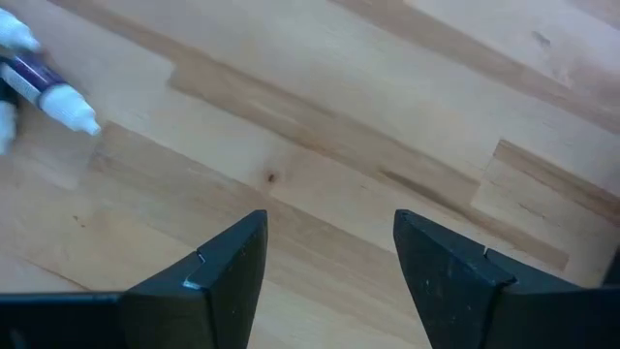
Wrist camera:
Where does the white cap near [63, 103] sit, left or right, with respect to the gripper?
left

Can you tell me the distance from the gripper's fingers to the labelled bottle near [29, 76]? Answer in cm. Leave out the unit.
16.5

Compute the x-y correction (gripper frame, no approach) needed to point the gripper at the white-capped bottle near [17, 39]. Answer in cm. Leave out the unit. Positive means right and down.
[-15.3, -6.4]

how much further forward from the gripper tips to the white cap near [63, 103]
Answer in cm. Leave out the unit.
6.0

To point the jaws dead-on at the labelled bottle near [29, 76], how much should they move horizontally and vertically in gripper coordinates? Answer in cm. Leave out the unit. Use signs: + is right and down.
[-14.6, -4.7]

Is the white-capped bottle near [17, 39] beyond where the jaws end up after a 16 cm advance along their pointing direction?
Nope

